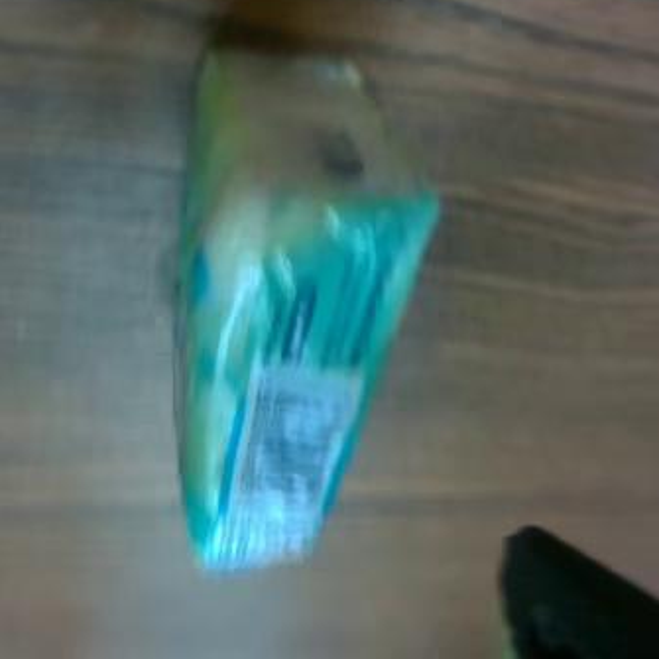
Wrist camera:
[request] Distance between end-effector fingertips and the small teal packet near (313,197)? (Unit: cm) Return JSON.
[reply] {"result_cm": 5.4}
